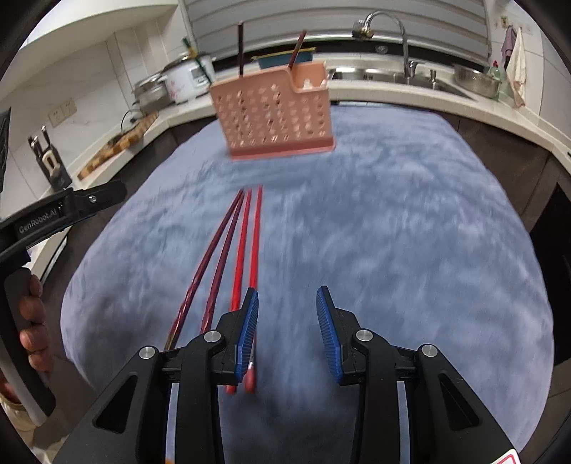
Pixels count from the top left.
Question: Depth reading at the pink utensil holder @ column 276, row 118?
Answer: Around 29.6 cm.

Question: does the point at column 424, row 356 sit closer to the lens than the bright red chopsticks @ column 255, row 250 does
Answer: yes

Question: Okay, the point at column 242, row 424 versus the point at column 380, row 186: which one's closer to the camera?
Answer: the point at column 242, row 424

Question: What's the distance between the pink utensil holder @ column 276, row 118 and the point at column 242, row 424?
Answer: It's about 36.3 cm.

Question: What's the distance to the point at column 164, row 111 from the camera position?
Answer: 82.7 cm.

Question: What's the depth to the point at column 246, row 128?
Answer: I'd estimate 31.6 cm.

